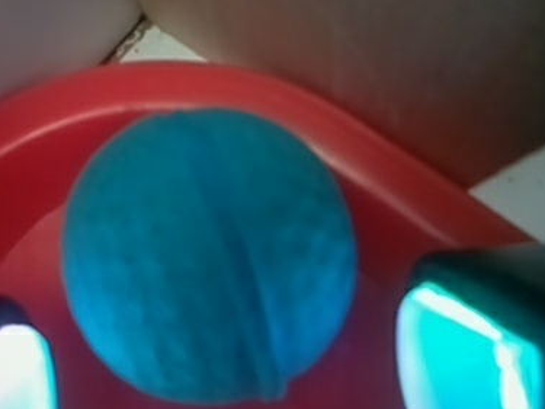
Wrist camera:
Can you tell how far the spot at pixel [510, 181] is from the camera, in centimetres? Estimated at 9.7 centimetres.
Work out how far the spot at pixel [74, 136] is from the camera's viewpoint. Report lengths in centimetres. 8.1 centimetres.
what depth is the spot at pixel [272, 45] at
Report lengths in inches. Its depth is about 3.0 inches.
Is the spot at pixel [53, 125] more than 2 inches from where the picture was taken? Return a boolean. True
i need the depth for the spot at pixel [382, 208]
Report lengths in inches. Its depth is about 2.9 inches.
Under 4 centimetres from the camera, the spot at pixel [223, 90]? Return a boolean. False
